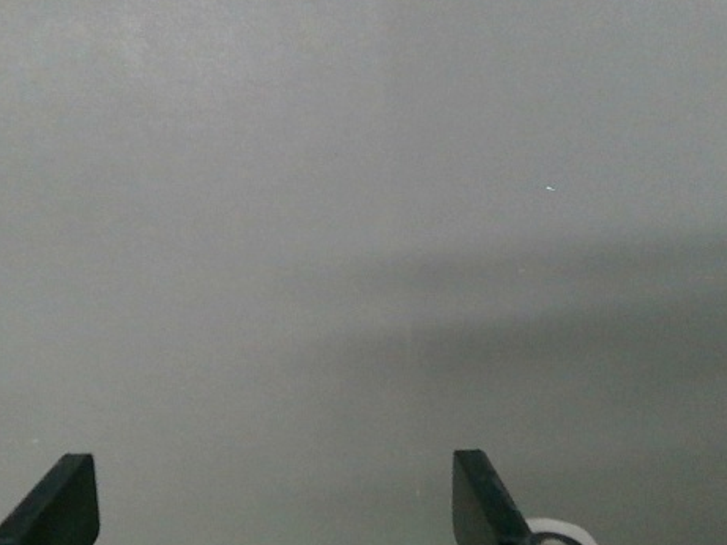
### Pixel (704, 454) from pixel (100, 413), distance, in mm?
Straight line: 598 millimetres.

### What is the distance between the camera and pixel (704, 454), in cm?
I'd estimate 63.3 centimetres.

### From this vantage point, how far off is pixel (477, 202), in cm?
55.6 centimetres.

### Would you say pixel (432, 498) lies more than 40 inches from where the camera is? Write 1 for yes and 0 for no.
0

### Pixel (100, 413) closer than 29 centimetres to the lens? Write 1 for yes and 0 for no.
0

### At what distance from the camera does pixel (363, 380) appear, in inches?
23.3 inches, roughly.

